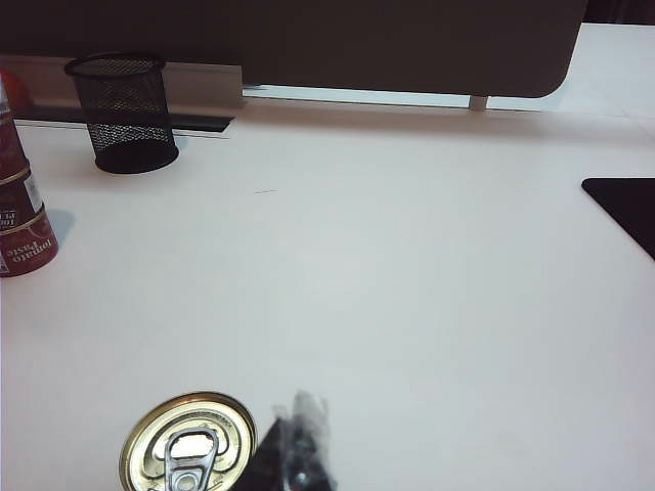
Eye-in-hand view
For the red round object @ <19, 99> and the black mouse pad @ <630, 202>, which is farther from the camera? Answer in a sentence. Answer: I think the red round object.
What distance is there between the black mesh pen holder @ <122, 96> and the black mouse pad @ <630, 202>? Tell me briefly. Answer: Somewhere around 48.6 cm.
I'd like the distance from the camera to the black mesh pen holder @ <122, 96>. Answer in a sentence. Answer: It's 43.3 cm away.
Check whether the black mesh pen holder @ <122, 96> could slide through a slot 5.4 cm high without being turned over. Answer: No
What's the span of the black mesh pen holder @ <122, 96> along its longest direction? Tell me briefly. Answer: 12.7 cm, roughly.
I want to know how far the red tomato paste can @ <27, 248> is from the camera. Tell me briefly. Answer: Estimated at 33.5 cm.
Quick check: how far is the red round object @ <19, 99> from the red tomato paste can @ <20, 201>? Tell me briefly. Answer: Straight line: 40.8 cm.
